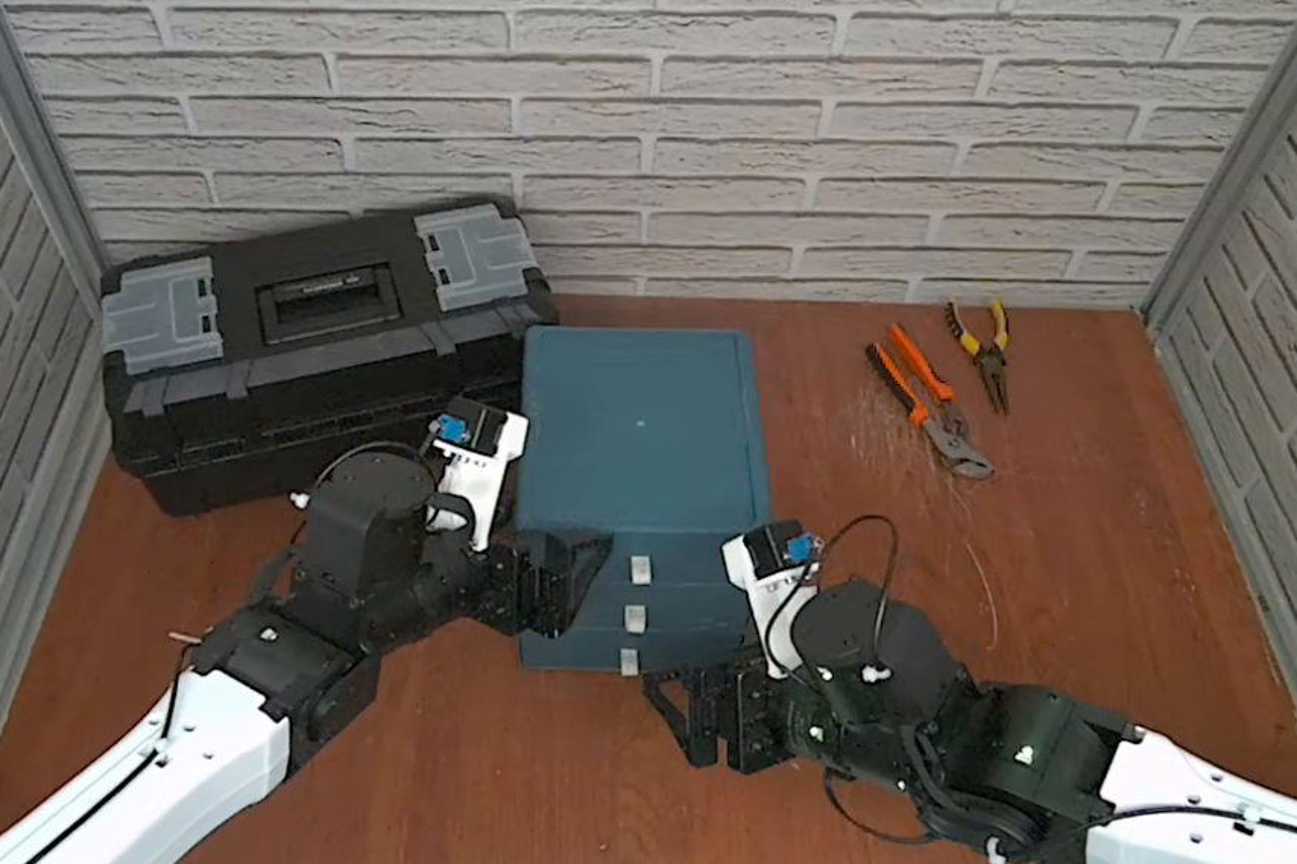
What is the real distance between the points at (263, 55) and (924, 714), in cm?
83.1
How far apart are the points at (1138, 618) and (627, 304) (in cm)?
60.9
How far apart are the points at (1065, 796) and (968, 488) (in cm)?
59.1
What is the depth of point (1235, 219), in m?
1.127
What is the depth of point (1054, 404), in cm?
115.2
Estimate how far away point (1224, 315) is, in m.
1.165
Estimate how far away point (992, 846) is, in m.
0.544
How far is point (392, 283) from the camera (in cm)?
100.6
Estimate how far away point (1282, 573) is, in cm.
106.0
